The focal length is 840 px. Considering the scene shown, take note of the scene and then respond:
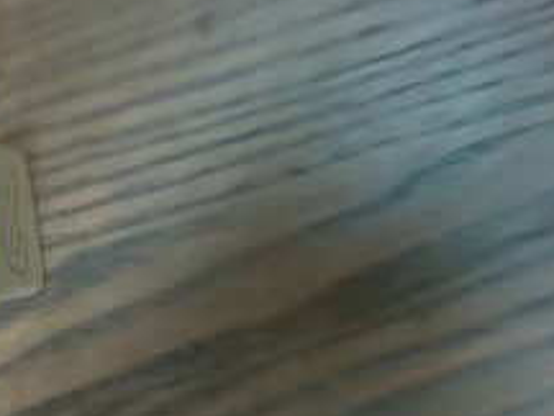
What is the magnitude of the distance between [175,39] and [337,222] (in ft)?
0.16

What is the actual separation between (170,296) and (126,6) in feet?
0.19

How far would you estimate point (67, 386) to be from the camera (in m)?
0.16

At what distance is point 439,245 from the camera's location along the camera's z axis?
0.16m

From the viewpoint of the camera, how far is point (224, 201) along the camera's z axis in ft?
0.54

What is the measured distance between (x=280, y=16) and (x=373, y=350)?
66 mm

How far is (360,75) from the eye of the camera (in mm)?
162

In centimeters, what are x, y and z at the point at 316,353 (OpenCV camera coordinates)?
(0.7, 2.8, 16.0)

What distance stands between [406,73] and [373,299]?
42mm

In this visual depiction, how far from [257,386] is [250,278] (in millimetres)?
21

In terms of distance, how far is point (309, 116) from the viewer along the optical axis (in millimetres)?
163

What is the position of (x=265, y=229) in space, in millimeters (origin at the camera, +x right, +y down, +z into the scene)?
(-3, 5, 162)

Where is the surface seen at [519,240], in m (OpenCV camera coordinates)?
(0.043, 0.006, 0.158)

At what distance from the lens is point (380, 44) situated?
16.2 cm

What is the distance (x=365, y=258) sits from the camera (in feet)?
0.53

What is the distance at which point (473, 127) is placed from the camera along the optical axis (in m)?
0.16

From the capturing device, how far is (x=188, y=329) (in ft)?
0.53
